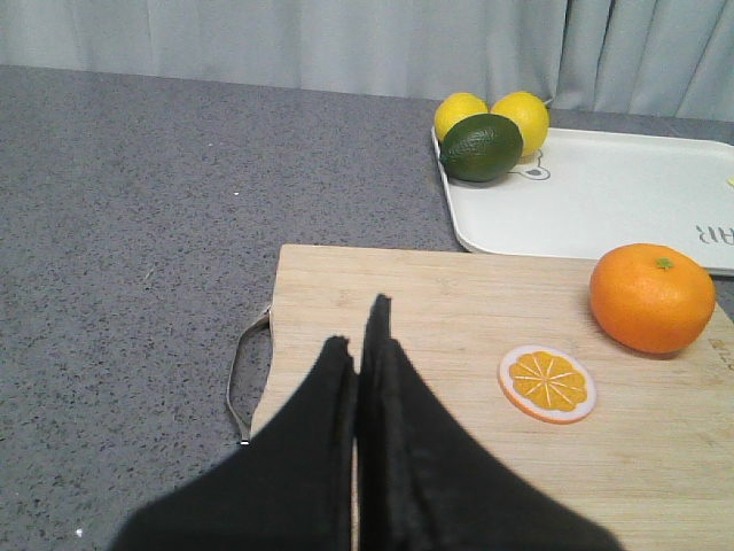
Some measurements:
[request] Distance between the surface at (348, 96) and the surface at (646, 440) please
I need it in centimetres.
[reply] 54.6 centimetres.
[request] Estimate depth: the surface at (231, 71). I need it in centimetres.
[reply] 71.6 centimetres.
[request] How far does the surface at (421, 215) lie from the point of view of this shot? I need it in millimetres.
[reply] 513 millimetres.
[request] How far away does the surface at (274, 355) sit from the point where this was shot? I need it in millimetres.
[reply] 339 millimetres.
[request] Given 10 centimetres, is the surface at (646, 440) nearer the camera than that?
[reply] No.
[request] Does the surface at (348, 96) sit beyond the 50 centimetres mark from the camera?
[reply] Yes.
